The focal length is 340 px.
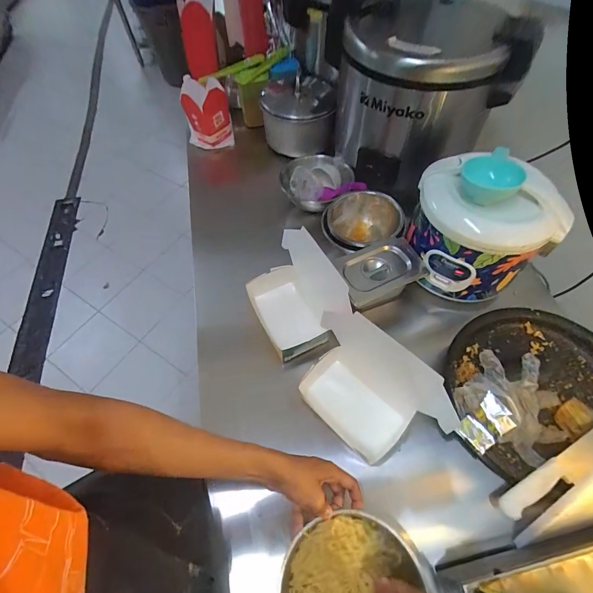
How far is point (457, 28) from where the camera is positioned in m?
1.031

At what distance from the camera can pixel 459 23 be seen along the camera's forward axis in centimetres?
101.3

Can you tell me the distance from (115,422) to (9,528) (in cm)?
14.9

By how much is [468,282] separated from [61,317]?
5.983 feet

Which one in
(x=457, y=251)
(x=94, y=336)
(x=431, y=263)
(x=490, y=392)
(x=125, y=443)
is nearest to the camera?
(x=125, y=443)

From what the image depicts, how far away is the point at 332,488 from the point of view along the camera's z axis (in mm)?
515

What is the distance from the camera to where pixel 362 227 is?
854mm

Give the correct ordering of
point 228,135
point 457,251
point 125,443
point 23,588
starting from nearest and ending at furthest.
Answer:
1. point 23,588
2. point 125,443
3. point 457,251
4. point 228,135

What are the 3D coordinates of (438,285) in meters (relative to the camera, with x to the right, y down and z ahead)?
(0.306, -0.023, 0.731)

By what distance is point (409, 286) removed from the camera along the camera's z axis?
2.474 feet

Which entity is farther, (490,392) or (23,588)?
(490,392)

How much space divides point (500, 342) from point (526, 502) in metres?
0.292

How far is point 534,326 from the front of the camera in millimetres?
675

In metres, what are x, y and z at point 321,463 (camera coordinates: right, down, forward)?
(0.036, 0.243, 0.494)

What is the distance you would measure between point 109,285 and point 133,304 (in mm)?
168

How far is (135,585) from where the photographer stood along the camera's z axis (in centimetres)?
36.2

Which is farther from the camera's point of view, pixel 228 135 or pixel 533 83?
pixel 228 135

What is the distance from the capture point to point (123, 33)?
2.143 meters

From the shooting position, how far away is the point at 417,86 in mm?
725

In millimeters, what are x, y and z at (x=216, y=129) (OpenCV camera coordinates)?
(-257, -539, 1094)

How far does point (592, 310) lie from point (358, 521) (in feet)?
2.885

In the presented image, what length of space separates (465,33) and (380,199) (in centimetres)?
68.6

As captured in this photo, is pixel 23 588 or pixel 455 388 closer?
pixel 23 588
